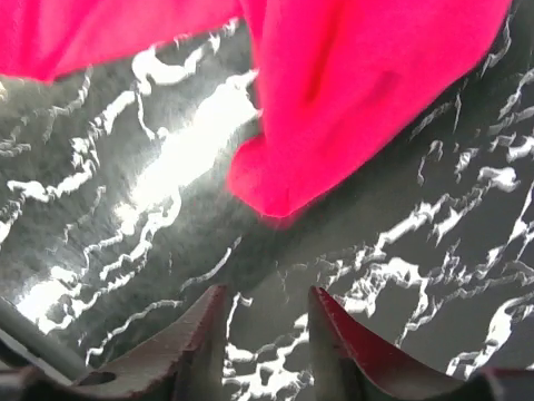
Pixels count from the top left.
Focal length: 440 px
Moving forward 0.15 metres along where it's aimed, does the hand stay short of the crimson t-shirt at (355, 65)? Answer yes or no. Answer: no
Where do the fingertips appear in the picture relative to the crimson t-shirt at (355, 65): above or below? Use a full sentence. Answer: The fingertips appear below the crimson t-shirt at (355, 65) in the picture.
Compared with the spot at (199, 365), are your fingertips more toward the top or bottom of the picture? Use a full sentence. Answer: The fingertips are closer to the top edge than the spot at (199, 365).
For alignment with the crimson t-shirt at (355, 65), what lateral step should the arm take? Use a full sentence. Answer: The arm's lateral step to align the jaws with the crimson t-shirt at (355, 65) is 0.039 metres to the right.
